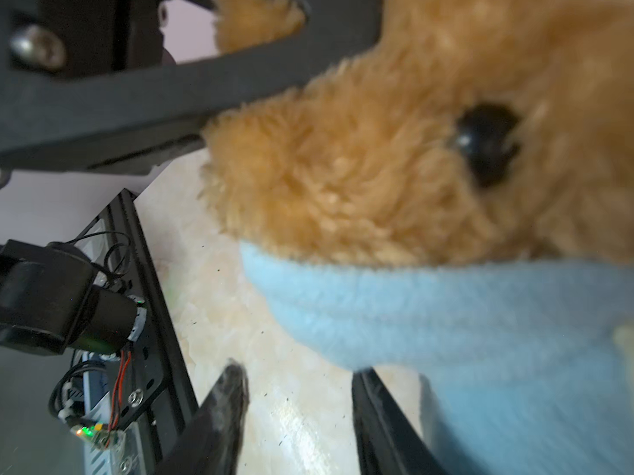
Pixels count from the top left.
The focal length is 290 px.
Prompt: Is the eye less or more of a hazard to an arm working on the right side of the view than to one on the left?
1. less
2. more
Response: 2

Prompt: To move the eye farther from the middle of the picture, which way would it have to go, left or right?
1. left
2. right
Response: 2

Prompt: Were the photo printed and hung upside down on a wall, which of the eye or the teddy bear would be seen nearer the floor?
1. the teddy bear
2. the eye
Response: 2

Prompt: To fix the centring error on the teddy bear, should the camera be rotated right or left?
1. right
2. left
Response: 1

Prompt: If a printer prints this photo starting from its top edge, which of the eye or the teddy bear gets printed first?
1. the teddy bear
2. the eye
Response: 2

